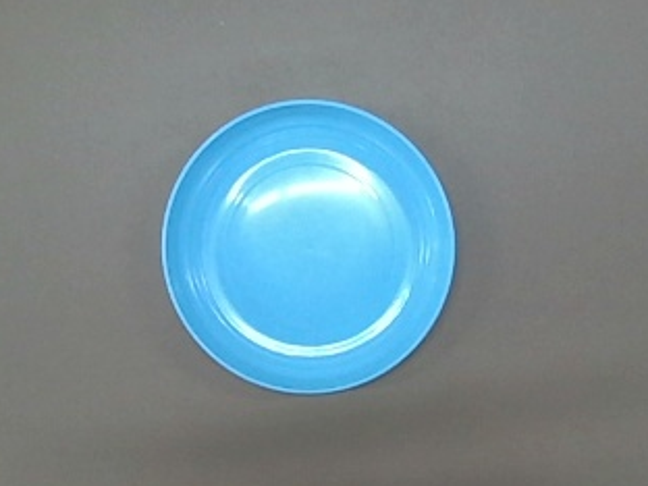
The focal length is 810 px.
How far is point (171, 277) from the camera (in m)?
0.547
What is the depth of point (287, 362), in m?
0.561
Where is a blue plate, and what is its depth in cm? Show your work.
Position in the image: (310, 231)
Endpoints: (205, 143), (412, 350)
Apparent span = sqrt((412 - 205)**2 + (350 - 143)**2) = 293 px
Physical span ~ 19.7 cm
Distance = focal length * physical span / apparent span = 810 * 19.7 / 293 = 54.5 cm
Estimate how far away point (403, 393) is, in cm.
57.5
